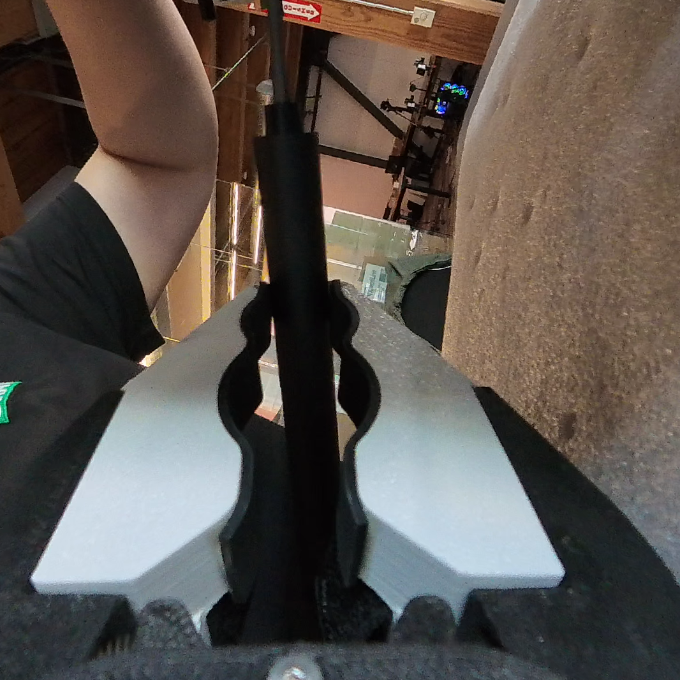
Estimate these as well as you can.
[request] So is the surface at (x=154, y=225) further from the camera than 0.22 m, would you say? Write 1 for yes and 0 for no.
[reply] 1
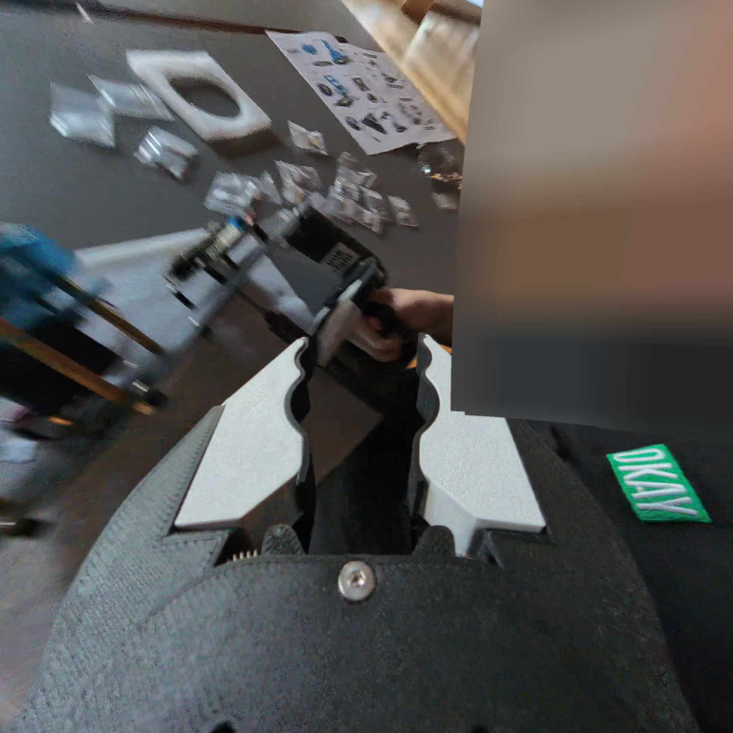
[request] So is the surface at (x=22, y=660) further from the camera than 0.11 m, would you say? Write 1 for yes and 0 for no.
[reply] 1
